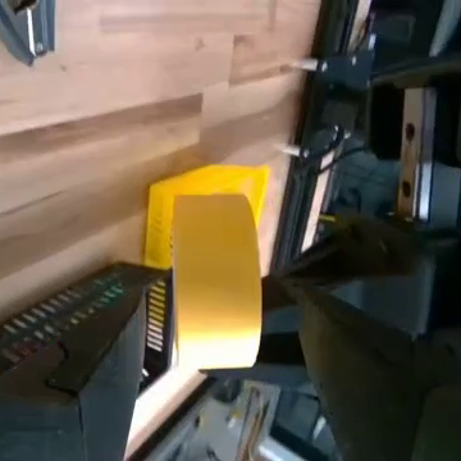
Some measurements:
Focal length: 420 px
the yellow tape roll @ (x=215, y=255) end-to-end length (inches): 2.2
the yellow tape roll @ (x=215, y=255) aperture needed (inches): 1.0
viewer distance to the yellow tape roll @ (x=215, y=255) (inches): 4.8
